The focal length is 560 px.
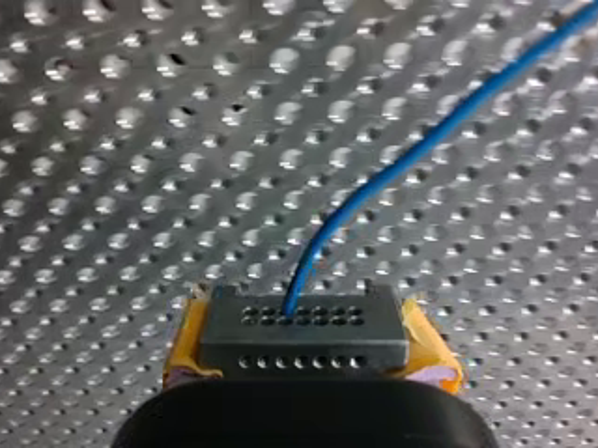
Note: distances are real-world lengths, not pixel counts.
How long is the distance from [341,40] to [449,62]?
0.129 ft

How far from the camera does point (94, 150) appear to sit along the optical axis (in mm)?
224

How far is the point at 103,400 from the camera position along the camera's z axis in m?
0.330

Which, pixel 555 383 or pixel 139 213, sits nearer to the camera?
pixel 139 213

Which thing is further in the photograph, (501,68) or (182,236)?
(182,236)

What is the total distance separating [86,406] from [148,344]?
73 mm

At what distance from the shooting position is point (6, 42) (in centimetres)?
19.7

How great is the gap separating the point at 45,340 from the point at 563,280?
0.857 ft

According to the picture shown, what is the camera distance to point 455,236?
250 millimetres

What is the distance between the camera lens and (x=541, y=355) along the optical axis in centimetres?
29.9

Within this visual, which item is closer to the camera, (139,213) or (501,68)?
(501,68)

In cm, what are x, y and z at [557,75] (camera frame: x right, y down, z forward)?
(9.2, -5.3, 20.4)

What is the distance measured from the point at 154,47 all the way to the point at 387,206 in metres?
0.112

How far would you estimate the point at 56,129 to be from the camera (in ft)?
0.716

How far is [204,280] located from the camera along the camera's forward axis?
268 millimetres

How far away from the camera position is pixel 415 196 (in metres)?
0.237

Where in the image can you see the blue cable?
(417, 148)

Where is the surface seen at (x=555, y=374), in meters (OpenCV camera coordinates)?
(0.141, 0.082, 0.309)
